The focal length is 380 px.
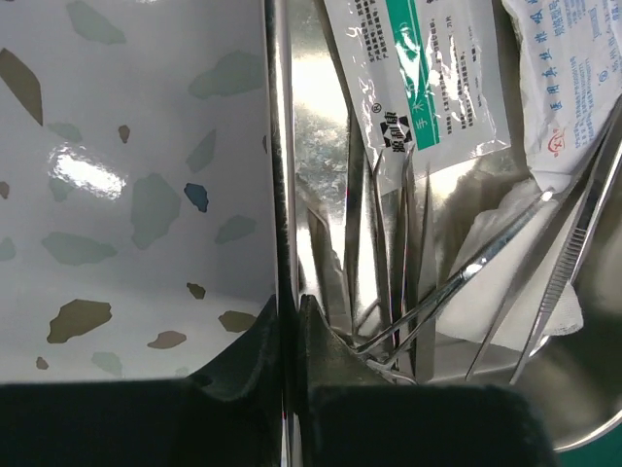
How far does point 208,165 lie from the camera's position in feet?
0.403

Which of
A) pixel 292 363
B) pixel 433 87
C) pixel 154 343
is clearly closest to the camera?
pixel 292 363

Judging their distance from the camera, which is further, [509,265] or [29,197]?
[509,265]

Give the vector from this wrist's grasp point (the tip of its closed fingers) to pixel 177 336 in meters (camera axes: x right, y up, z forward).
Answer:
(-0.047, -0.015, 0.001)

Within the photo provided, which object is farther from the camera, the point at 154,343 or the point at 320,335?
the point at 154,343

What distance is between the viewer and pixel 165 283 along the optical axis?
0.451 ft

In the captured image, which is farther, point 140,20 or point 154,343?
point 154,343

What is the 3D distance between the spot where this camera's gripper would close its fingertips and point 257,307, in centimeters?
1.8

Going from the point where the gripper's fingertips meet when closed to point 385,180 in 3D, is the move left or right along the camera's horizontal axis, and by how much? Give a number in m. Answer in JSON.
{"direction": "right", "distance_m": 0.033}

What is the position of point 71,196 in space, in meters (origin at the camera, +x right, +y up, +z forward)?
(-0.075, 0.012, 0.115)

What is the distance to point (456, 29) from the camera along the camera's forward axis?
11.6 centimetres

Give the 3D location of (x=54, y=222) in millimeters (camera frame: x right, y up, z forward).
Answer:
(-82, 5, 117)

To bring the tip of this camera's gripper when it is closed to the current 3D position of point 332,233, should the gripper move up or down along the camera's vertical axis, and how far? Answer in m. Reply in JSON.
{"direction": "up", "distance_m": 0.025}

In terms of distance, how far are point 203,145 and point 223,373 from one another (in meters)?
0.073

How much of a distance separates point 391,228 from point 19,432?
0.425 feet

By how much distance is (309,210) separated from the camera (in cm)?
13.9

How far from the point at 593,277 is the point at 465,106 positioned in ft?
0.357

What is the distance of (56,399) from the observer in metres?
0.033

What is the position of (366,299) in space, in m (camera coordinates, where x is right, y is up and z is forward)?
(0.021, -0.026, 0.161)

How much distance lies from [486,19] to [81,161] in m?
0.131

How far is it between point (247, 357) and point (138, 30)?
0.090 meters

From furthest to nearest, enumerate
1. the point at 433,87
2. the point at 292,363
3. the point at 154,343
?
the point at 154,343 → the point at 433,87 → the point at 292,363

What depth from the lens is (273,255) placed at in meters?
0.145

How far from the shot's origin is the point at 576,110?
0.434ft

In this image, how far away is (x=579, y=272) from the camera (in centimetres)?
16.8

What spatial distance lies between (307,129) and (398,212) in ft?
0.154

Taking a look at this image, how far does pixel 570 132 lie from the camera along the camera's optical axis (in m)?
0.136
